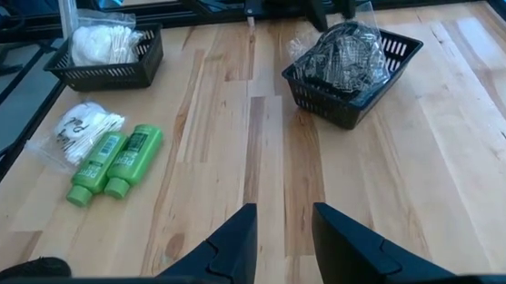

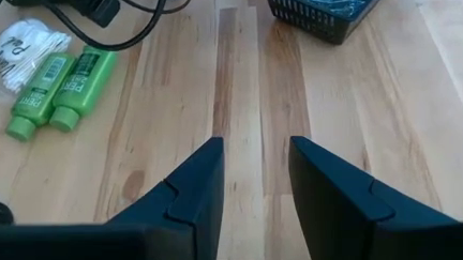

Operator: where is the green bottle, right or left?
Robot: Left
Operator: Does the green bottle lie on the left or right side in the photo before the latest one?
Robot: Left
